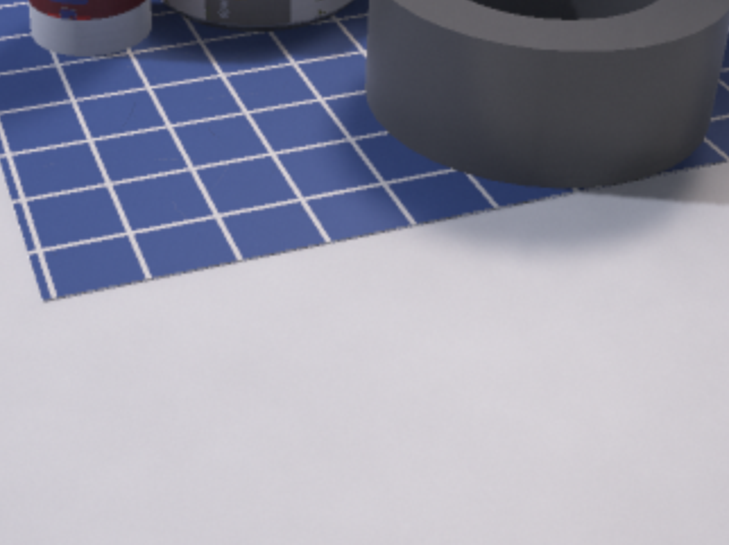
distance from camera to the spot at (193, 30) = 48.8 cm
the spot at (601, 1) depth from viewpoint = 47.0 cm
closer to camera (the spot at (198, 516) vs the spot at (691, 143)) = the spot at (198, 516)
